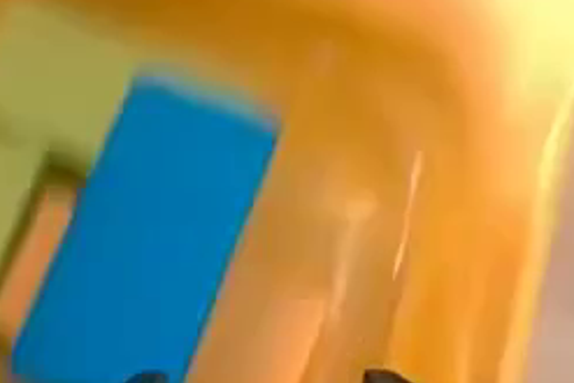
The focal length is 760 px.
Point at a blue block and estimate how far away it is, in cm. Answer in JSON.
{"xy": [147, 237], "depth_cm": 13.4}
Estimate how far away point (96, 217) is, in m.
0.134
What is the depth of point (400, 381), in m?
0.102
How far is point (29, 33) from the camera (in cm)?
15.4
